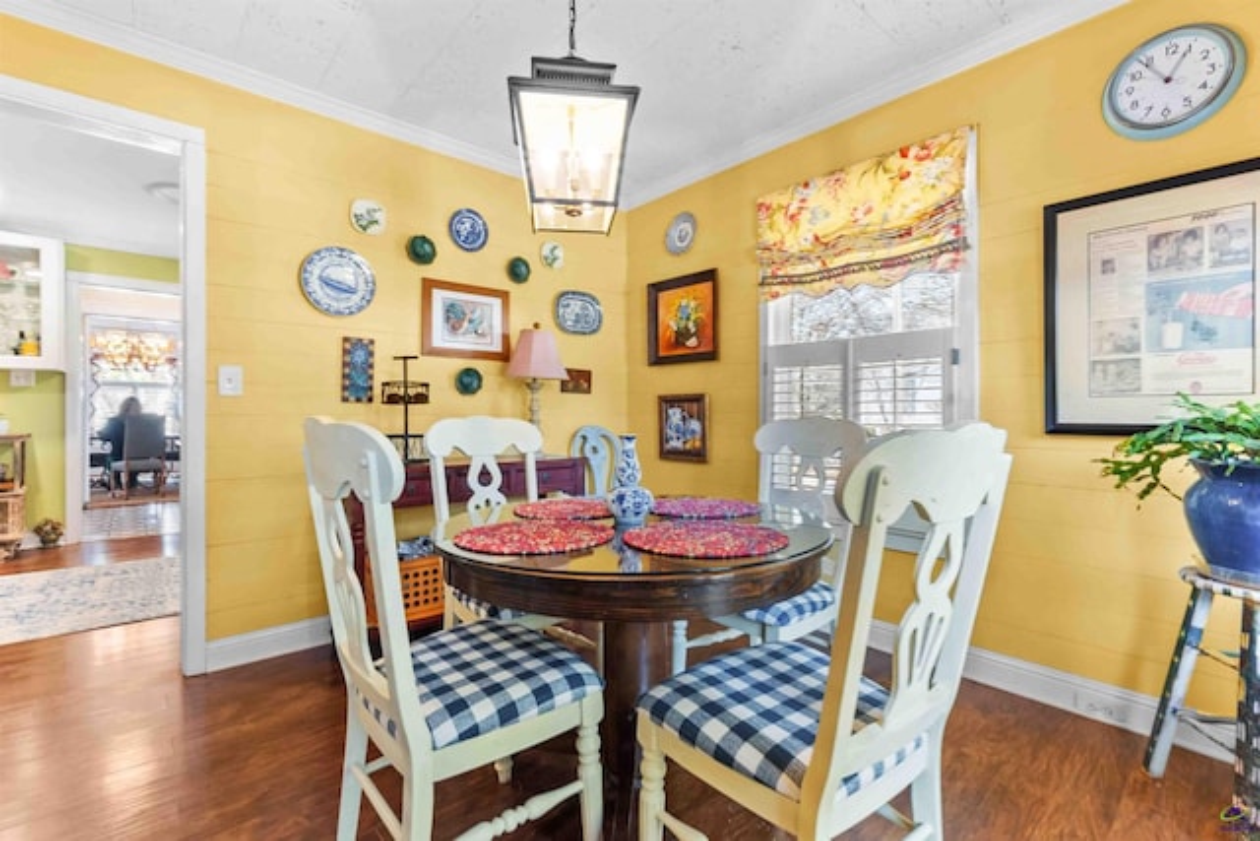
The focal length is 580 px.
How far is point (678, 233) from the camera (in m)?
3.578
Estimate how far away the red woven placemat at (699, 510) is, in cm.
187.7
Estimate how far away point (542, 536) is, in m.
1.445
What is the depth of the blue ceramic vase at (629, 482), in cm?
166.5
